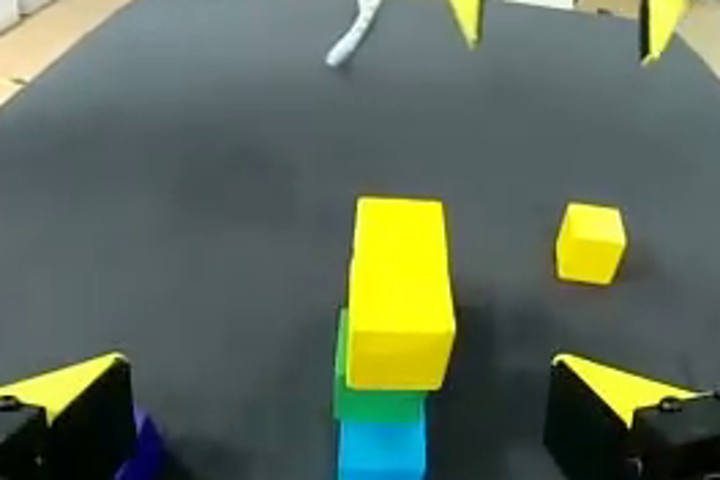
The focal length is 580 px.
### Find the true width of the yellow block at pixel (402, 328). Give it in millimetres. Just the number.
30

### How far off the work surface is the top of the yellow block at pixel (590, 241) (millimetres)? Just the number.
28

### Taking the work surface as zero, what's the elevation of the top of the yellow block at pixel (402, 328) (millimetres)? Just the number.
89

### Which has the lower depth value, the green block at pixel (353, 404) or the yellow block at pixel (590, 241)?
green block

